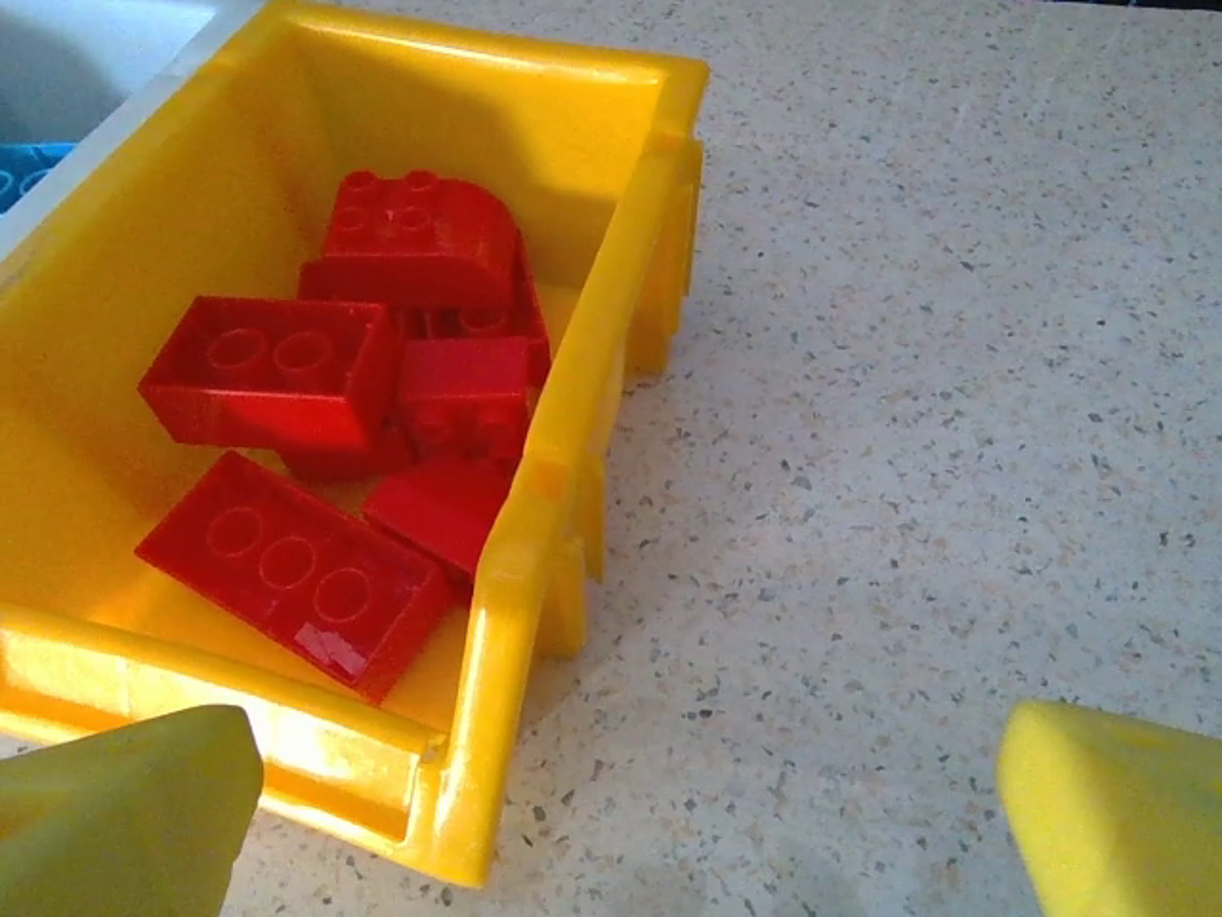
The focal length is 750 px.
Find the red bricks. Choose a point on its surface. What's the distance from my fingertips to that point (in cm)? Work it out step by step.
Where the fingertips would meet: at (624, 744), depth ≈ 9.3 cm
Red bricks: at (306, 440), depth ≈ 17.0 cm
Forward = object depth - fingertip depth = 17.0 - 9.3 = 7.7 cm
Right of the fingertips ≈ -7.2 cm
Down from the fingertips ≈ -4.1 cm
Straight-line distance = sqrt(forward^2 + right^2 + down^2) = sqrt(7.7^2 + (-7.2)^2 + (-4.1)^2) = 11.3 cm
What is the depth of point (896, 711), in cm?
17.3
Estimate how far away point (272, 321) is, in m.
0.176
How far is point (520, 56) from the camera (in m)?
0.184
